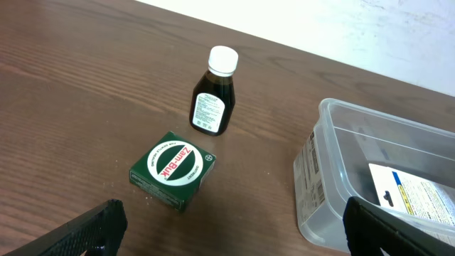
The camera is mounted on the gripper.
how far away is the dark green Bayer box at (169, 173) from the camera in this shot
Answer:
9.0 in.
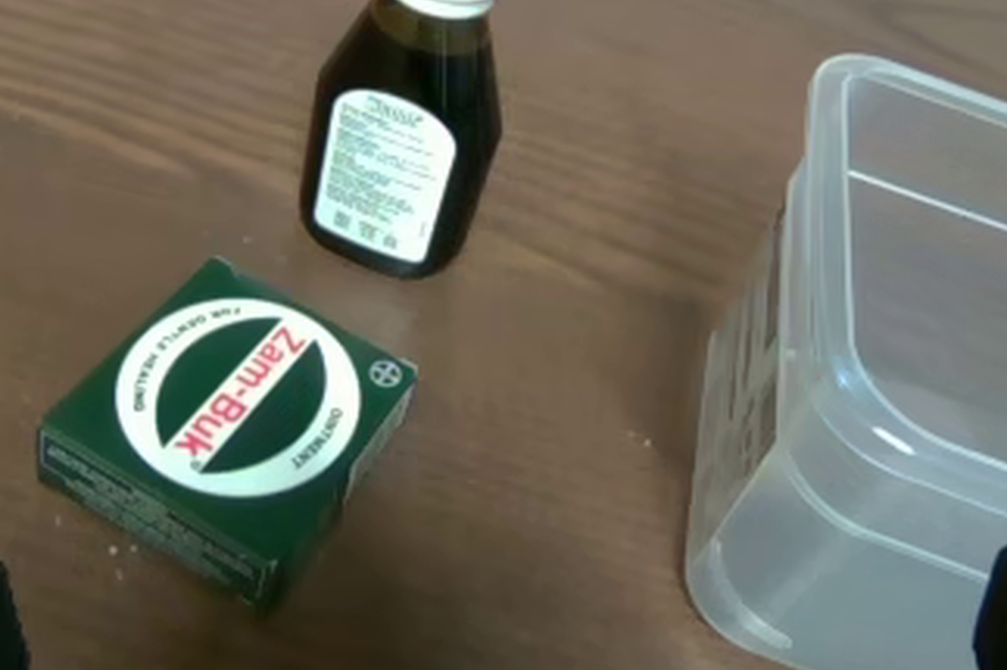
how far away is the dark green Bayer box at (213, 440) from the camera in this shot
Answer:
9.0 in.
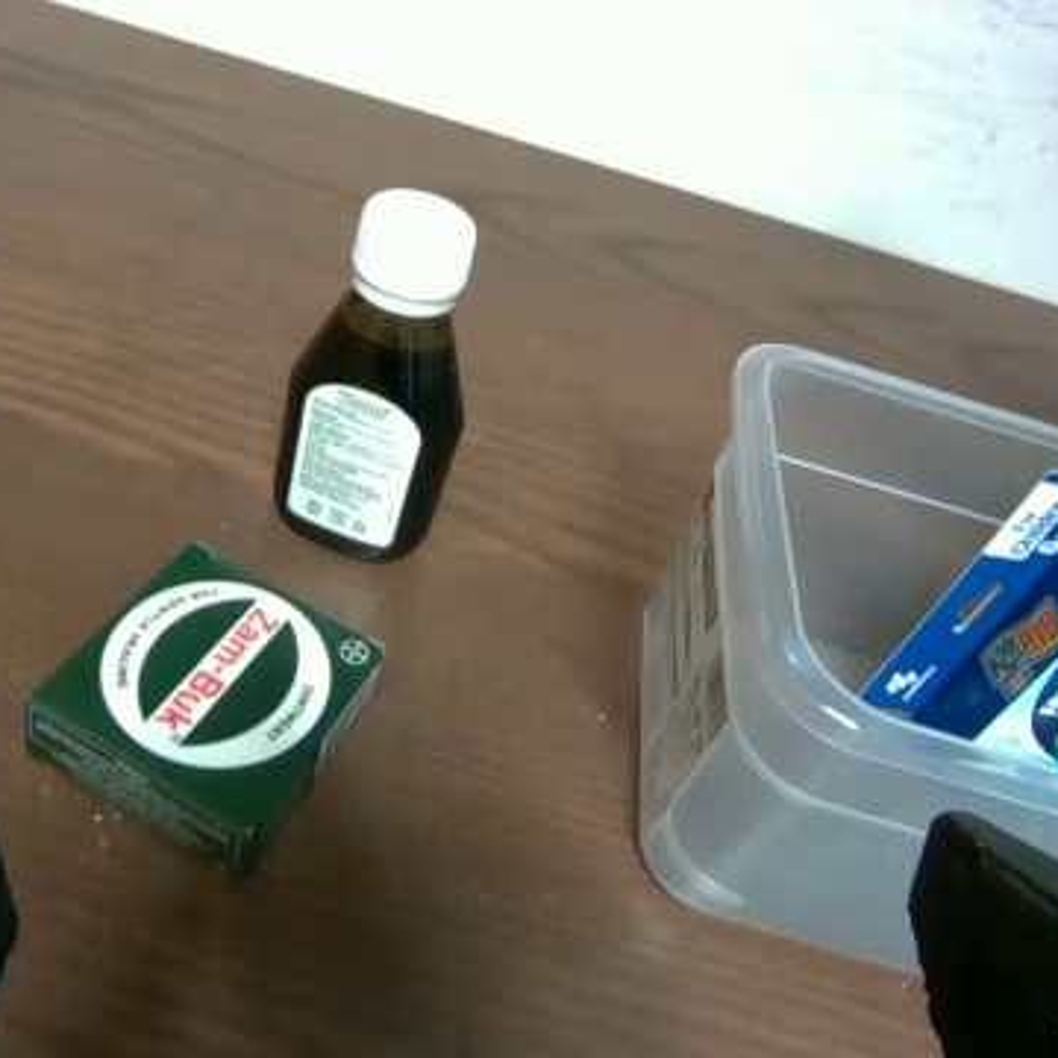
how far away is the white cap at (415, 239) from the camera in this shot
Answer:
9.5 in.
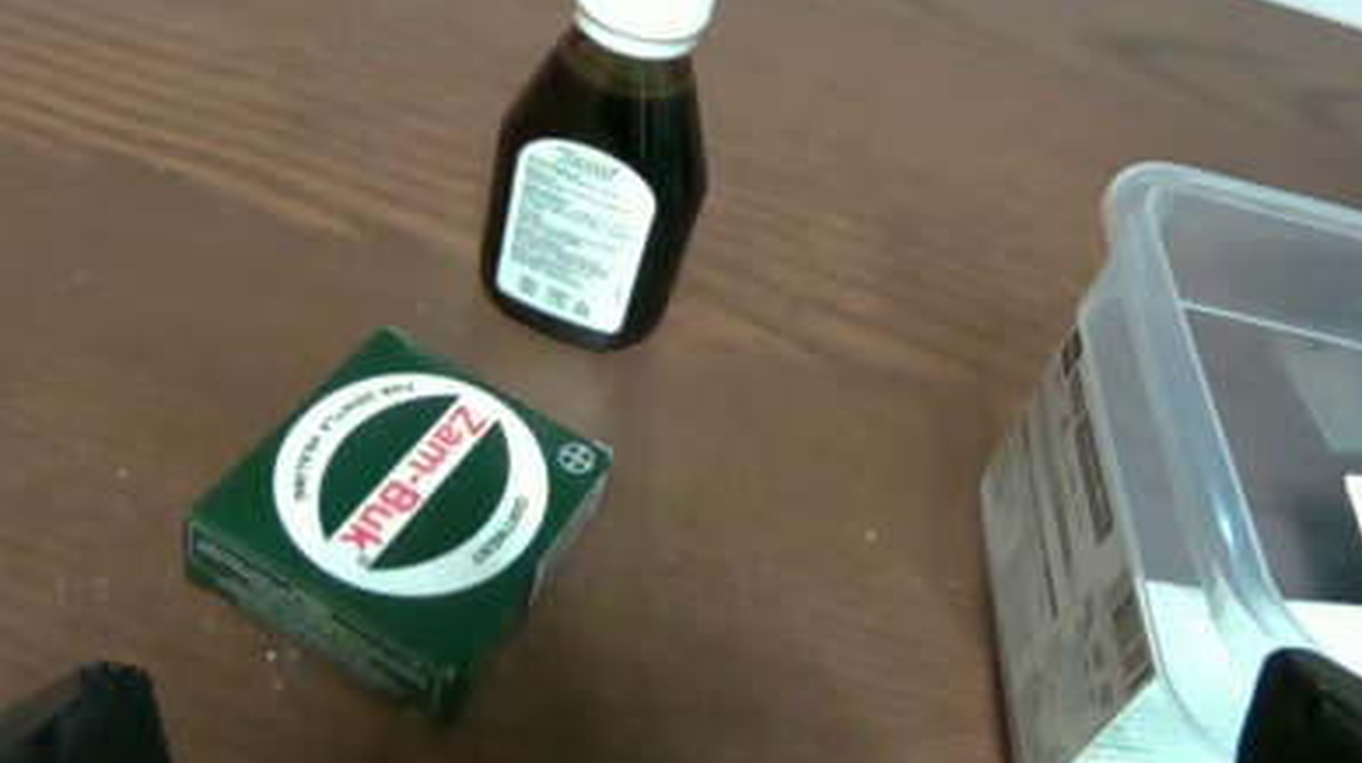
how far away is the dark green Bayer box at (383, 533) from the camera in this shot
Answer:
9.0 in.
